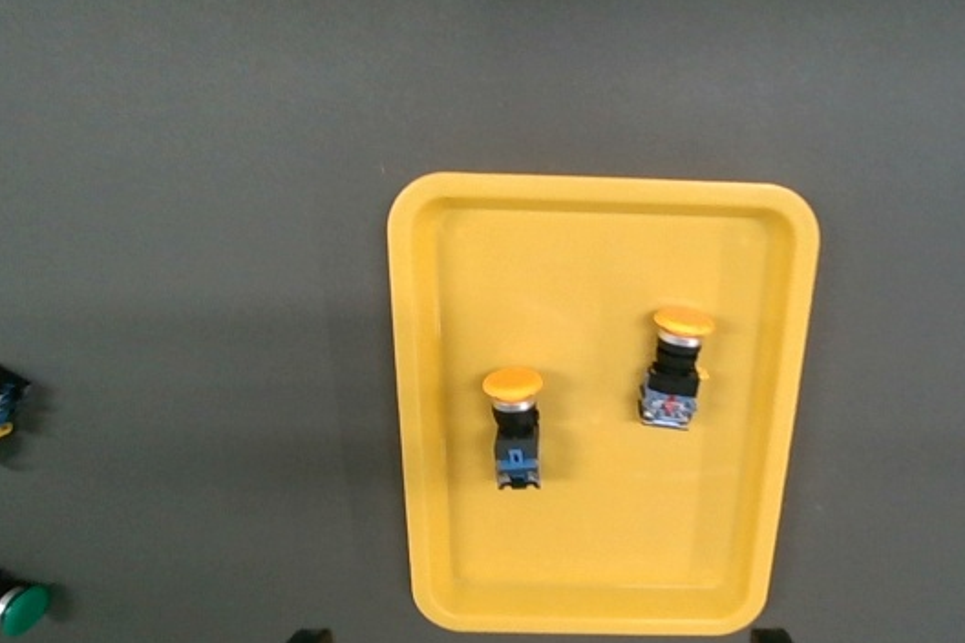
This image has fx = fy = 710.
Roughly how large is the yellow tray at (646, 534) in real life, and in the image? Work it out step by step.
Real size ≈ 26.6 cm
Edge pixels: (399, 401), (794, 408)
Apparent size = √((794 − 399)² + (408 − 401)²) = 395 px
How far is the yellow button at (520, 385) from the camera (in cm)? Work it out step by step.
Real size ≈ 3.8 cm
Edge pixels: (483, 385), (541, 385)
Apparent size = 541 − 483 = 58 px
Distance from the camera = focal length × real size / apparent size = 710 × 3.8 / 58 = 46.5 cm
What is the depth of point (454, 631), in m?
0.577
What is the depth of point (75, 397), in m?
0.502
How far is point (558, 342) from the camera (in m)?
0.486
